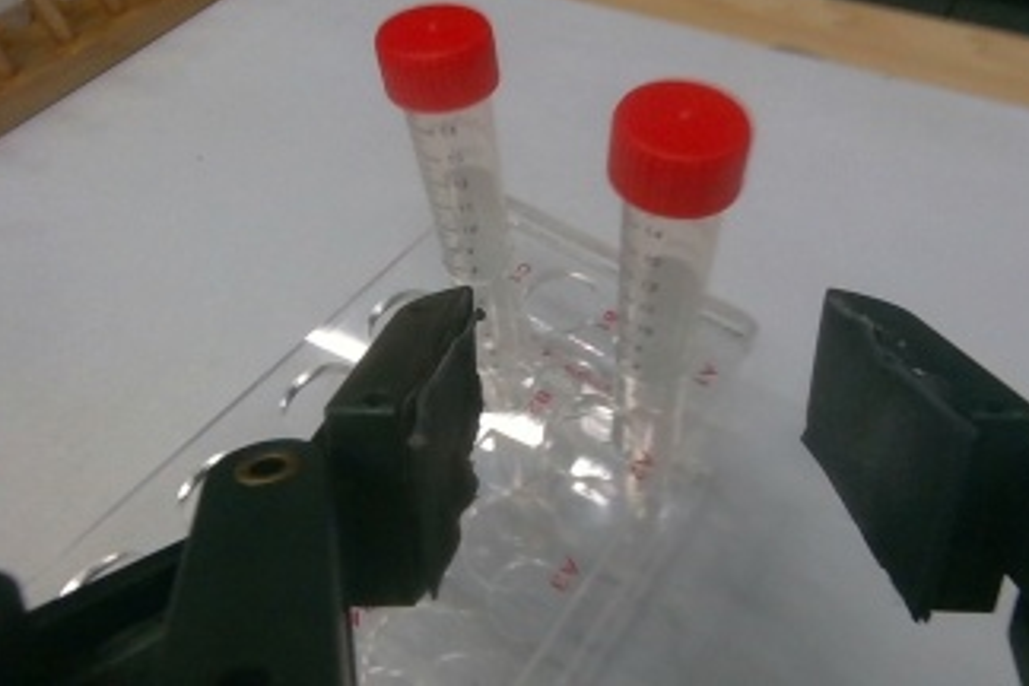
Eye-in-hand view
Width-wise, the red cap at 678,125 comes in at twenty millimetres.
